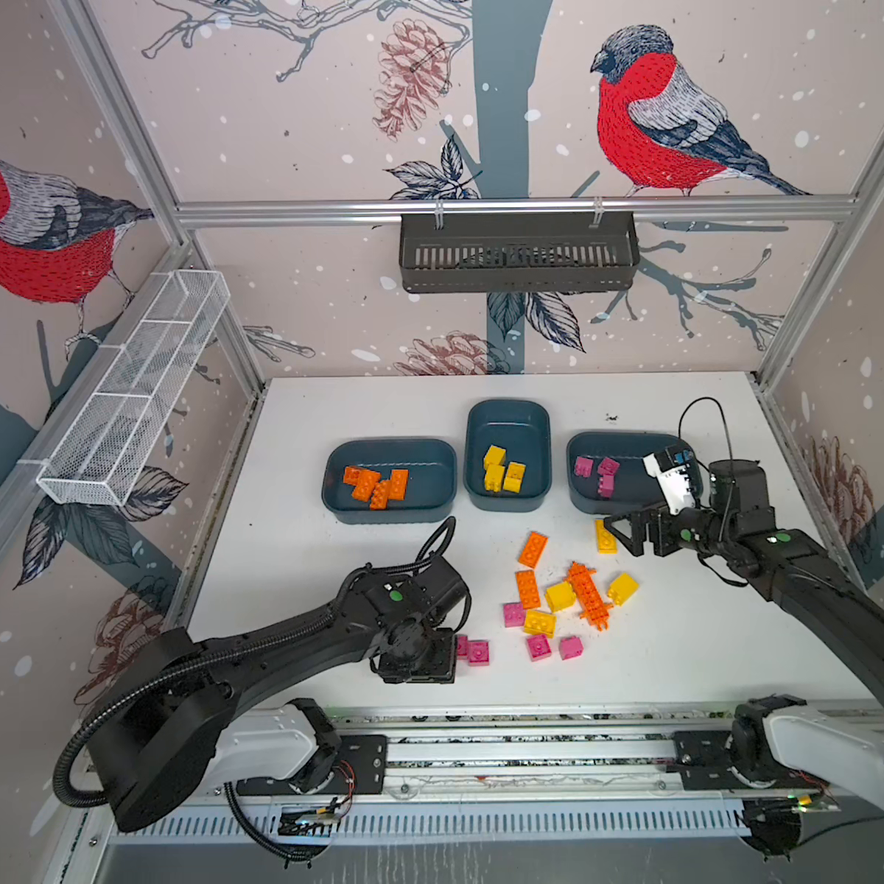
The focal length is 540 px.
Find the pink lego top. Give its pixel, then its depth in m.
(608, 467), 1.064 m
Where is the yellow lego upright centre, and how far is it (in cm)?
(516, 472), 105.8 cm
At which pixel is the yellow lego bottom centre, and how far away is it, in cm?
(536, 623), 87.1 cm
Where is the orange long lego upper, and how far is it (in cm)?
(534, 544), 96.8 cm
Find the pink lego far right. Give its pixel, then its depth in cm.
(572, 647), 83.9 cm
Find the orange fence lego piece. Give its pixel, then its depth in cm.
(594, 608), 88.1 cm
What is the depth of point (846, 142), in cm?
89.9
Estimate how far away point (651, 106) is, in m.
0.871
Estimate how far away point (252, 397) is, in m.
1.280
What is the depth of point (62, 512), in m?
0.730
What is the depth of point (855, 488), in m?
0.986
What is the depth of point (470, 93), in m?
0.856
